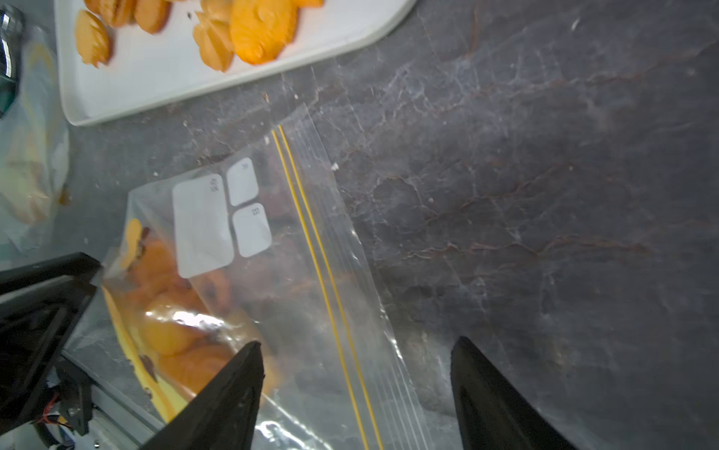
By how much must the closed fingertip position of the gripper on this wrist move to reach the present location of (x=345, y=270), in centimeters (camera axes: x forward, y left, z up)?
(4.7, 0.5, 2.3)

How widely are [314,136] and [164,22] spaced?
172 millimetres

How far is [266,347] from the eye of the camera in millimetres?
173

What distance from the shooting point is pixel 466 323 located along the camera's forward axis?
0.378 ft

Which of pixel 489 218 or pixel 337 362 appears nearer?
pixel 489 218

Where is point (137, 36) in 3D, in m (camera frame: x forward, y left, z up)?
(0.219, 0.188, 0.147)

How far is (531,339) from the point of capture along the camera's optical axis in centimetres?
10.4

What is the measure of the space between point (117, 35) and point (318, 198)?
10.32 inches

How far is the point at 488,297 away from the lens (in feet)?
0.362

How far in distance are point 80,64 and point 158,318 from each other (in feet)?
0.977

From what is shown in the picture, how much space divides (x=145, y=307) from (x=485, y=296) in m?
0.190

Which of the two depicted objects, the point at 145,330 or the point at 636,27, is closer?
the point at 636,27

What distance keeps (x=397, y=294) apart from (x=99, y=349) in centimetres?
38.1

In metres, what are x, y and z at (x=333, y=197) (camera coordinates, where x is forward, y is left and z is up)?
(0.142, 0.011, 0.011)

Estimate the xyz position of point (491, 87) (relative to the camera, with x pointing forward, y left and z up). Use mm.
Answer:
(105, -58, 51)

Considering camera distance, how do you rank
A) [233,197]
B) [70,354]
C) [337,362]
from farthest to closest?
[70,354], [233,197], [337,362]

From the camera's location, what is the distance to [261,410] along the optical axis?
17.9 centimetres

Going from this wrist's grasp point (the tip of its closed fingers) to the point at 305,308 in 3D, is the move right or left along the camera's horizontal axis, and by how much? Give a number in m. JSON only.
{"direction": "left", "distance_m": 0.030}

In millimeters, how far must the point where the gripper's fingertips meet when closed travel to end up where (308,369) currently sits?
79

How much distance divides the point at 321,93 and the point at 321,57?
17mm

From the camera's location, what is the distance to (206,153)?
19.0 cm

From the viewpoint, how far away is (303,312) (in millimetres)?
157

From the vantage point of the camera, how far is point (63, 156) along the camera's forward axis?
31.1 cm

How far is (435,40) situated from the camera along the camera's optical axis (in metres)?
0.114

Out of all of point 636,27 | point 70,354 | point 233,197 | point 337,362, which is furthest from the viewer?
point 70,354

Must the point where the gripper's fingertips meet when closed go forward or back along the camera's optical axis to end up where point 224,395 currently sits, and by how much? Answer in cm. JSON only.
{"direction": "back", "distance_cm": 2.6}
